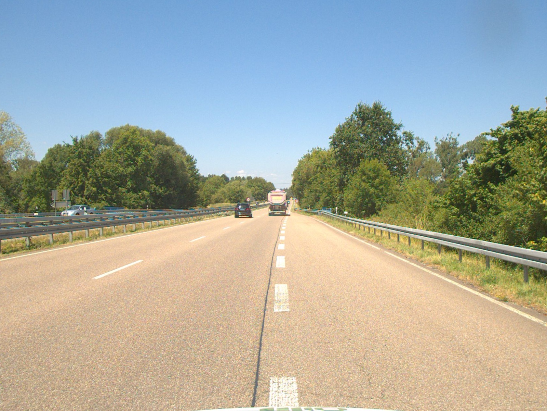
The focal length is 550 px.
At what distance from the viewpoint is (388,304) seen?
344 inches

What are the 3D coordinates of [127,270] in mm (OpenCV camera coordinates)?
(-3419, 1441, 12894)

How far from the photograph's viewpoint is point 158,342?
6.14 meters

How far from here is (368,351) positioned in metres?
5.87

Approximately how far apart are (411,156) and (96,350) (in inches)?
2183

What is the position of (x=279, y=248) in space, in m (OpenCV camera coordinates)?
(0.22, 1.47, 20.02)

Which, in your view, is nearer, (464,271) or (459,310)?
(459,310)

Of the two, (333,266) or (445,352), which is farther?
(333,266)

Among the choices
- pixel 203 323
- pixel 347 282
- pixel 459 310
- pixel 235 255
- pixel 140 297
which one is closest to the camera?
pixel 203 323

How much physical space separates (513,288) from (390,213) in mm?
29829

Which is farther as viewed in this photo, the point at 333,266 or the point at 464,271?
the point at 333,266

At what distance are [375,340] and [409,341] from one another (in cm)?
38

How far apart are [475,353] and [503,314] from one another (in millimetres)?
2476

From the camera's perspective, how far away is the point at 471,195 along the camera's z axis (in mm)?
18445

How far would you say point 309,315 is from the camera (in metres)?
7.80

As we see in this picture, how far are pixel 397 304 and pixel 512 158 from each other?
8.80 metres

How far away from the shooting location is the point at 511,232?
573 inches

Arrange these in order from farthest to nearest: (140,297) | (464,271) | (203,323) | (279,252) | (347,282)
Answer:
(279,252) → (464,271) → (347,282) → (140,297) → (203,323)

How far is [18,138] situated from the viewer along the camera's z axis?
55.5 m

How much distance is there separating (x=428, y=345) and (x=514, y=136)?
13829 millimetres

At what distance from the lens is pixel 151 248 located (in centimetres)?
1948

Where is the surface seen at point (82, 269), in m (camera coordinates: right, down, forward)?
(-4.53, 1.43, 13.11)

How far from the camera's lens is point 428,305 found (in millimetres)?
8698
